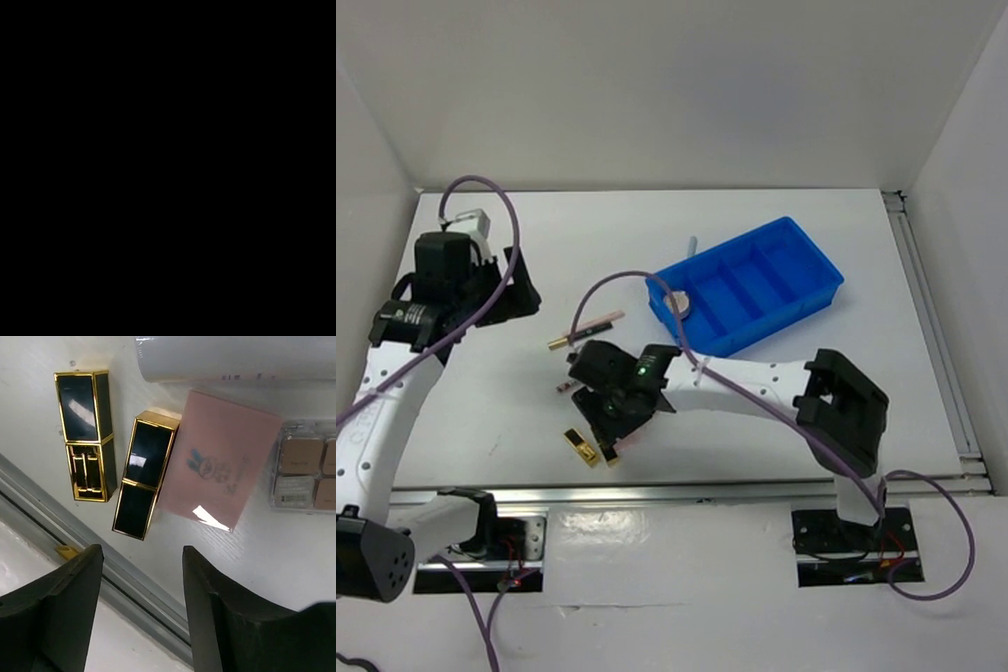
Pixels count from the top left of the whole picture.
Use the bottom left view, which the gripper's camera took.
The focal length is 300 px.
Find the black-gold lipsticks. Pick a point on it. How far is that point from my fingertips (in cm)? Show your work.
Where the fingertips would meet: pixel (141, 551), depth ≈ 14.9 cm
Black-gold lipsticks: pixel (145, 474), depth ≈ 17.0 cm
Ahead = object depth - fingertip depth = 17.0 - 14.9 = 2.1 cm
Right of the fingertips ≈ 0.1 cm
Down from the fingertips ≈ -4.1 cm
Distance = √(ahead² + right² + down²) = √(2.1² + 0.1² + (-4.1)²) = 4.6 cm
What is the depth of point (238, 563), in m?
0.208
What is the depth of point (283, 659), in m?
0.042
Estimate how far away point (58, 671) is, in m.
0.085
